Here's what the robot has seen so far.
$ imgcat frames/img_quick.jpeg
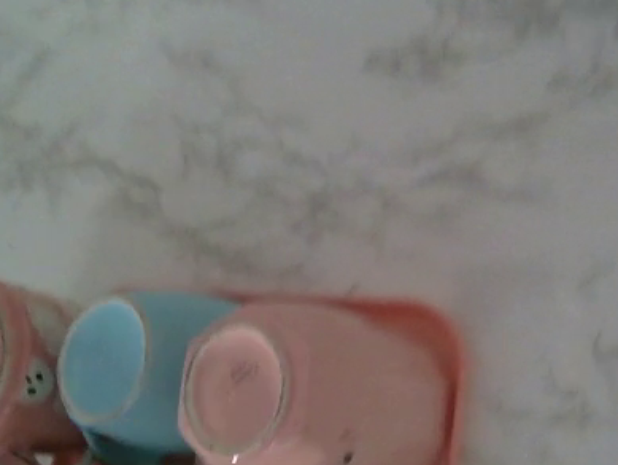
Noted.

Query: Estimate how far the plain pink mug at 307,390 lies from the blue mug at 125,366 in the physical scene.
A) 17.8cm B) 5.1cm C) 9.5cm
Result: C
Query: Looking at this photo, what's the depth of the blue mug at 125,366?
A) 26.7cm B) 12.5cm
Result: A
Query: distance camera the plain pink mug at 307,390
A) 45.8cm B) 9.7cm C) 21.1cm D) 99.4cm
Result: C
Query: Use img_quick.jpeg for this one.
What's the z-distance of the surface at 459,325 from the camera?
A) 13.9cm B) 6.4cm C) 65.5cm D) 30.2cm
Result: D
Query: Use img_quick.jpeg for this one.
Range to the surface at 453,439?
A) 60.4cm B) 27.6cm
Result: B
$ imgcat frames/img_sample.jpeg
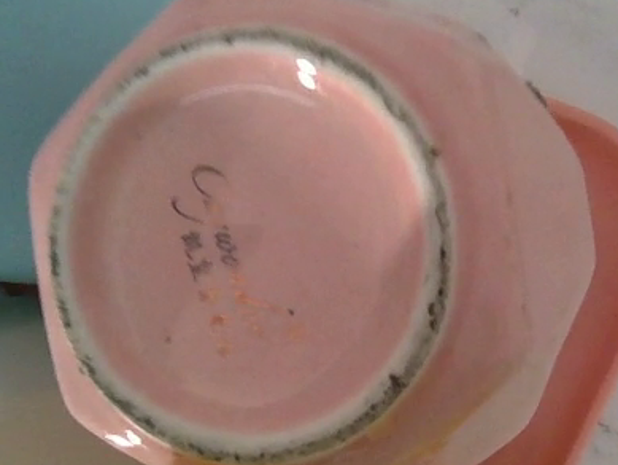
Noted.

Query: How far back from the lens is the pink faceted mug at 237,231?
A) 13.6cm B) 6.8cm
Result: B
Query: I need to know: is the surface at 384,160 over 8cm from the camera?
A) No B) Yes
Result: A
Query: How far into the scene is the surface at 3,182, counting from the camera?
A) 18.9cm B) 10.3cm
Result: B
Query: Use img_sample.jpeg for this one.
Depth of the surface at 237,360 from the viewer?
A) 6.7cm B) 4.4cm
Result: A
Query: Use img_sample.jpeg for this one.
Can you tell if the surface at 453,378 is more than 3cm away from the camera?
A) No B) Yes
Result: B
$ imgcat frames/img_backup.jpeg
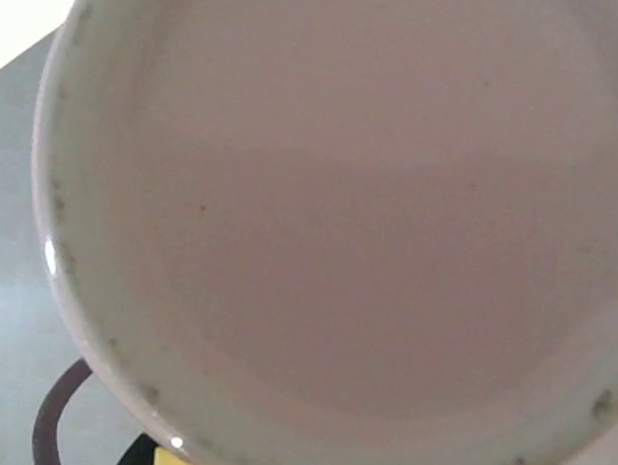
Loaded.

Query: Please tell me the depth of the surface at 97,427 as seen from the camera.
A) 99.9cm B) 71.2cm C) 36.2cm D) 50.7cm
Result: B
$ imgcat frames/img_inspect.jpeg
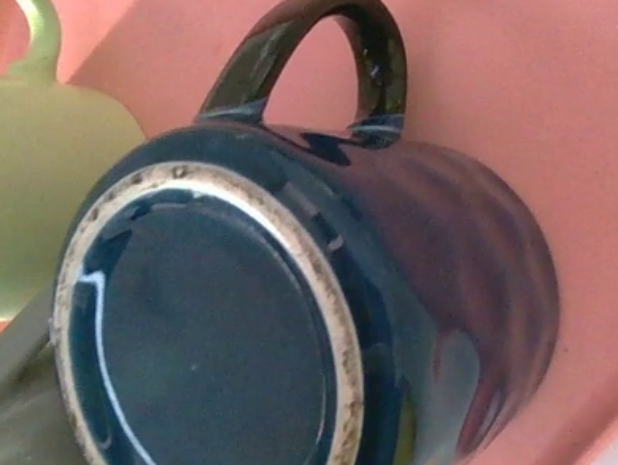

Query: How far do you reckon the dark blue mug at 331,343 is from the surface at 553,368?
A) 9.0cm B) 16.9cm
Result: A
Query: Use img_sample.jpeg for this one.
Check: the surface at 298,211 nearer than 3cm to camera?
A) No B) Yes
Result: A
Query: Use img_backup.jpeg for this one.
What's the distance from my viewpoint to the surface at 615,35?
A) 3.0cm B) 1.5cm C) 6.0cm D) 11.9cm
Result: C
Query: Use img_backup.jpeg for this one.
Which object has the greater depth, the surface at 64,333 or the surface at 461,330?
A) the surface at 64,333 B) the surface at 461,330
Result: A
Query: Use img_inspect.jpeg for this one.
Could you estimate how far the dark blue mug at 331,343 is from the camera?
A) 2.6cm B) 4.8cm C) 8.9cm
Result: C
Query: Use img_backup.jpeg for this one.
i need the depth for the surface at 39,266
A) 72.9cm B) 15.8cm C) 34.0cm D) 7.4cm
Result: A
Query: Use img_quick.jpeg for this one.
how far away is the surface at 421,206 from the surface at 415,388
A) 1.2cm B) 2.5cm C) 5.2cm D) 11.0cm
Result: D
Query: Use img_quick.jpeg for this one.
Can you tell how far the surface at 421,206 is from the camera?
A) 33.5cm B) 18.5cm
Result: A
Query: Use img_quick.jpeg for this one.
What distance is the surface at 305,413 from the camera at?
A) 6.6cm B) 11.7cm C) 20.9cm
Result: C
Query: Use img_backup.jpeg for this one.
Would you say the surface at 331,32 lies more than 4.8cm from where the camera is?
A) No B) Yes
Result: B
